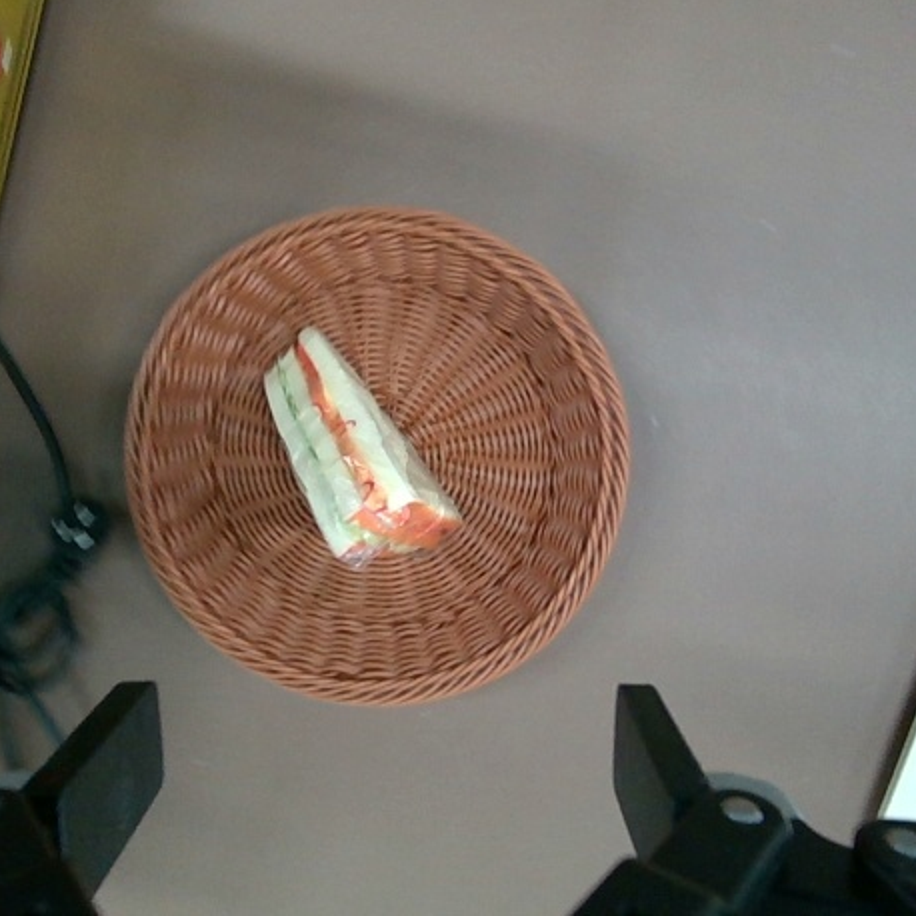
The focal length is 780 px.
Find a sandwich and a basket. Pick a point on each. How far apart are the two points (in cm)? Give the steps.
Sandwich: pixel (359, 453), depth: about 39.4 cm
Basket: pixel (565, 537), depth: about 47.0 cm
Gap across the image: about 12.7 cm
Depth gap = 47.0 - 39.4 = 7.6 cm
Total distance = sqrt(gap across the image^2 + depth gap^2) = sqrt(12.7^2 + 7.6^2) = 14.8 cm
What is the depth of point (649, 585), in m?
0.51
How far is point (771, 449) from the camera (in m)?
0.50
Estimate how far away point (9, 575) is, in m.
0.51
